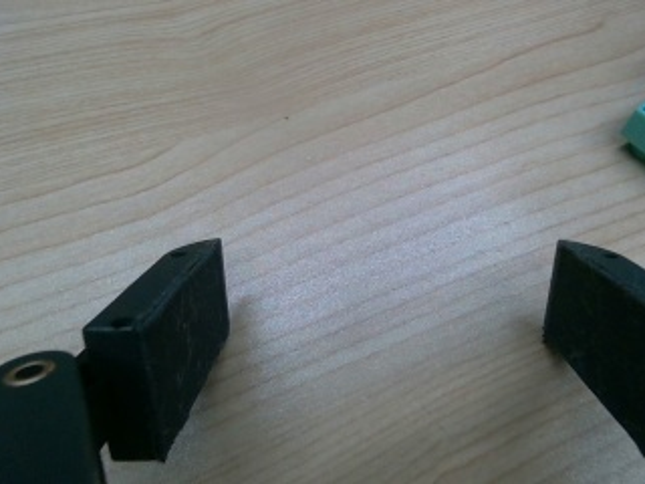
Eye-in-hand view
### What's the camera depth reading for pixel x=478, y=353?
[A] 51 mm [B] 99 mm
[B]

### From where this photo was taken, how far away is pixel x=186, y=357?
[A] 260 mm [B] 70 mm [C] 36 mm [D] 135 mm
[B]

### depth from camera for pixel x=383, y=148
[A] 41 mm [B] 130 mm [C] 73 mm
[B]

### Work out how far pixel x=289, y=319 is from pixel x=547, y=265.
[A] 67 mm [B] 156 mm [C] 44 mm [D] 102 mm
[A]

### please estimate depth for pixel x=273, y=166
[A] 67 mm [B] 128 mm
[B]

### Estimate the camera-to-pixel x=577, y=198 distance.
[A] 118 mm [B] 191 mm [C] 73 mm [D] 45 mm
[A]

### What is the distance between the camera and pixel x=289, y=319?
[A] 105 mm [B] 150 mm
[A]

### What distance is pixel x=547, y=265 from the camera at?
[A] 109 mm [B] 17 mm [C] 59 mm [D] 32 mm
[A]

